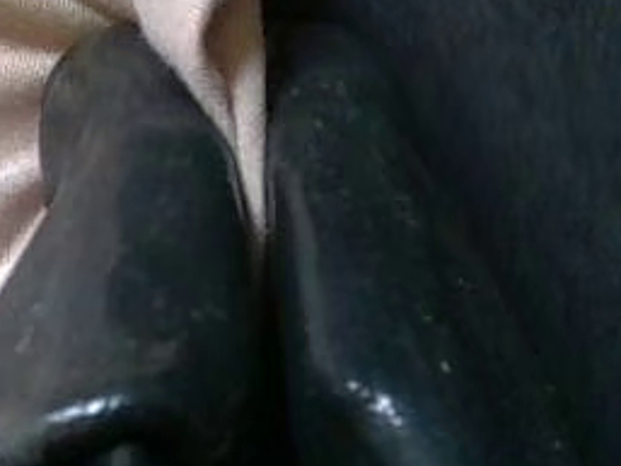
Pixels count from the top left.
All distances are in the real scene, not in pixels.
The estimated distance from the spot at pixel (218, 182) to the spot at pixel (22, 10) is 3.4 cm.
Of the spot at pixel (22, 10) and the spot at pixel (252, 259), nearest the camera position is the spot at pixel (252, 259).
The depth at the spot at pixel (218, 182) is 6.3 cm.
